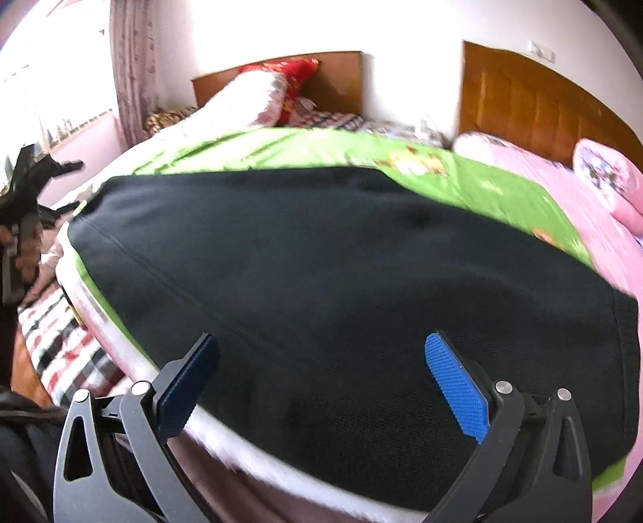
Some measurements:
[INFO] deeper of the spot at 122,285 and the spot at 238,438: the spot at 122,285
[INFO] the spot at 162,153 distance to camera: 50.1 cm
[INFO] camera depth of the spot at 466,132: 107.3 cm
